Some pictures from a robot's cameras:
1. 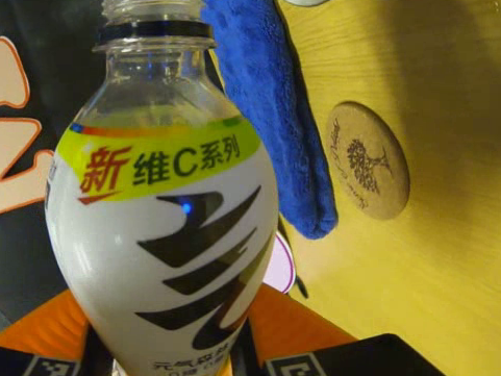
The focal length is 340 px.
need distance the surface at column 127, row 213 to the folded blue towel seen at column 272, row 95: 30.1 centimeters
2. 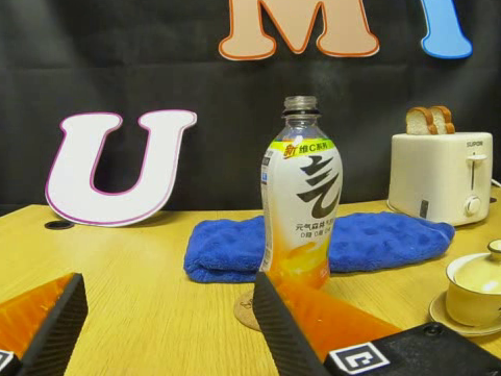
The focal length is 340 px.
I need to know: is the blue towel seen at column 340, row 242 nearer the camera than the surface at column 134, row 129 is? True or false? True
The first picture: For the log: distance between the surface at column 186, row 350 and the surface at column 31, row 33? 67.5 centimeters
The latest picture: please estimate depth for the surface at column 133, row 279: 39.2 centimeters
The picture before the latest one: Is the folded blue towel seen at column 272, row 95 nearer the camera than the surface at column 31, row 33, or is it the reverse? The folded blue towel seen at column 272, row 95
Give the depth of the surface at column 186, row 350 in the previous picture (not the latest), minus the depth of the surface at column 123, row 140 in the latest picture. -65.9 centimeters
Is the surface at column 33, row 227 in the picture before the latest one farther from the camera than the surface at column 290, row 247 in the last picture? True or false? True
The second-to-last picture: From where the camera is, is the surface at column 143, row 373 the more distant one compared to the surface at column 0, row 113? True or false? False
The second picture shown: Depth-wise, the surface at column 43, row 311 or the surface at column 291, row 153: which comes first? The surface at column 43, row 311
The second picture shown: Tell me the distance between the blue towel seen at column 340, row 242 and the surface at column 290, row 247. 16.3 centimeters
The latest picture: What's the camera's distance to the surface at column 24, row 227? 55.2 centimeters
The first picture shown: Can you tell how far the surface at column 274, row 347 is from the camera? 9.6 centimeters
